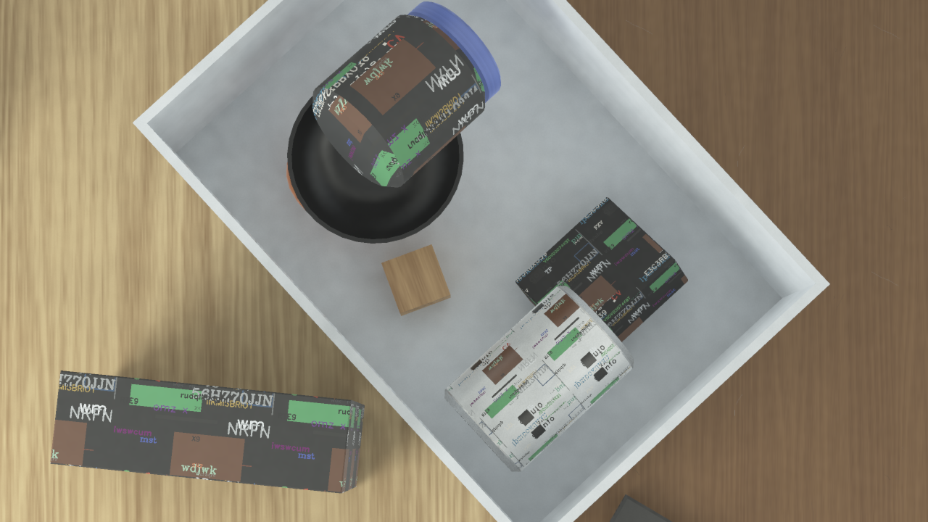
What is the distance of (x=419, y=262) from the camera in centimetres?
174.4

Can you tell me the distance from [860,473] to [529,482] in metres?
0.23

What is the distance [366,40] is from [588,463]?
339 millimetres

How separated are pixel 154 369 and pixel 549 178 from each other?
0.31 meters

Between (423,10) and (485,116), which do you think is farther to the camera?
(485,116)

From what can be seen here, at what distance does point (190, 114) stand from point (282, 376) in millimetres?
203

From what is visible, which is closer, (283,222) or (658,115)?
(658,115)

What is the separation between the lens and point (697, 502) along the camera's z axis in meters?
1.77

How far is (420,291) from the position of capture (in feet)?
5.72

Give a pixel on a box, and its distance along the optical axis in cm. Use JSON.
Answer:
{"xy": [607, 270], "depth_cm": 173.0}

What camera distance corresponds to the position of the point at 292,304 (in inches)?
70.15

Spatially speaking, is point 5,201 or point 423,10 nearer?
point 423,10

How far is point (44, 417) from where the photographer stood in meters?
1.78

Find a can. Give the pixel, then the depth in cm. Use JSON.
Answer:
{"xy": [539, 378], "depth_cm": 163.3}

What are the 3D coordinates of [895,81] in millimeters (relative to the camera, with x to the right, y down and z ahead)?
(309, -128, 1797)

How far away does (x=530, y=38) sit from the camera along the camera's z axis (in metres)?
1.79

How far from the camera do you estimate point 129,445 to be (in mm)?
1550

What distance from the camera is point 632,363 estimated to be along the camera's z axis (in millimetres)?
1660

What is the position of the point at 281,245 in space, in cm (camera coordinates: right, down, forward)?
(-12.9, -1.1, 178.2)
